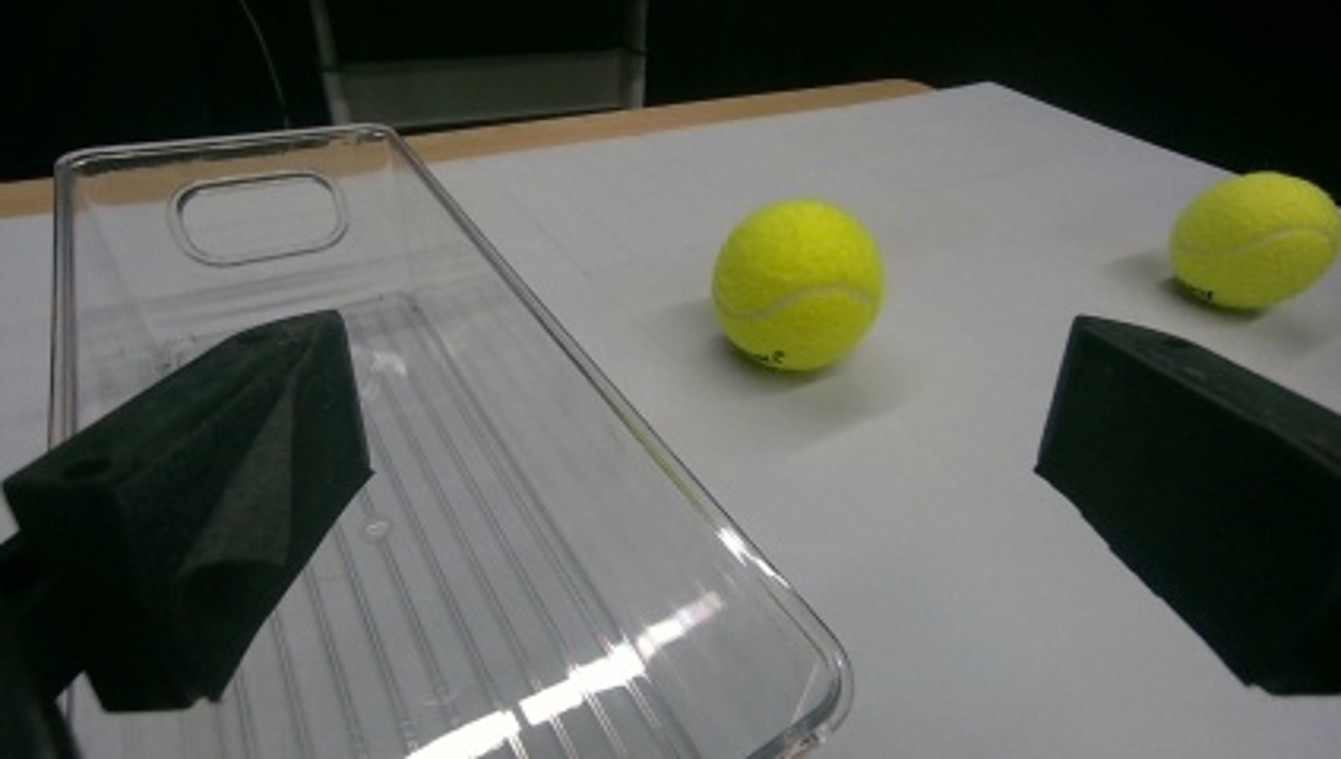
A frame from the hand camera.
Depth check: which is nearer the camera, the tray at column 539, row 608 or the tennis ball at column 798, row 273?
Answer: The tray is closest.
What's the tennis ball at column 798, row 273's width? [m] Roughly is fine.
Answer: 0.06 m, roughly.
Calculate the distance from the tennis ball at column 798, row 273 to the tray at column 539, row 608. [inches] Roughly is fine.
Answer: Looks like 6 in.
